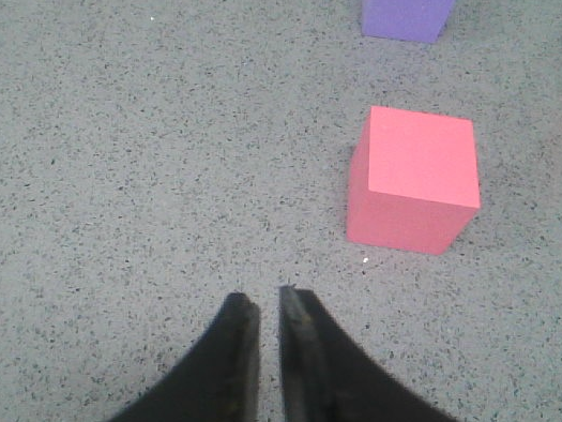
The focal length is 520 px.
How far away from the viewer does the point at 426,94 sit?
0.40 m

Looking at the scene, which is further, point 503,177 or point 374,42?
point 374,42

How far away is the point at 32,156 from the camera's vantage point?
13.25 inches

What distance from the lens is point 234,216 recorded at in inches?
12.98

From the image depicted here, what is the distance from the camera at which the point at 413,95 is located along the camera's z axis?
39.7 cm

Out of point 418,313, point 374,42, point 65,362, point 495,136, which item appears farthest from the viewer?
point 374,42

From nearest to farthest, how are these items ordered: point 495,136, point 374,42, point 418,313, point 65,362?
1. point 65,362
2. point 418,313
3. point 495,136
4. point 374,42

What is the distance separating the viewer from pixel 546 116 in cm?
40.1

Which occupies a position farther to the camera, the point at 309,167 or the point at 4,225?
the point at 309,167

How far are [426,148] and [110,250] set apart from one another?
7.54 inches

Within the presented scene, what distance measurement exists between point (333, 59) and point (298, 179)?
0.12 m

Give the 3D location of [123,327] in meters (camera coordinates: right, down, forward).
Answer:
(-0.086, 0.064, 0.288)

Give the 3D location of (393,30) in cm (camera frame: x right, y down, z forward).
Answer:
(8.9, -14.4, 42.1)

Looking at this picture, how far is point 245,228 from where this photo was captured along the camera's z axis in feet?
1.07

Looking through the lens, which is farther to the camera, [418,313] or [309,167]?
[309,167]

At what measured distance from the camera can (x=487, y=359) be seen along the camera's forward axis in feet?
0.98

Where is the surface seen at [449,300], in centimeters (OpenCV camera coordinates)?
(10.0, 5.3, 31.6)

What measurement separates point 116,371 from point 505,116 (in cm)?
32.1

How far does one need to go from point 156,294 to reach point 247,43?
0.21 m

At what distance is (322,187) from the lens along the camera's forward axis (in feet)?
1.14

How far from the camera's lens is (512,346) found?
306mm

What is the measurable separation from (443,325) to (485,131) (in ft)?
0.51

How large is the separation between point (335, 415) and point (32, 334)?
0.26m
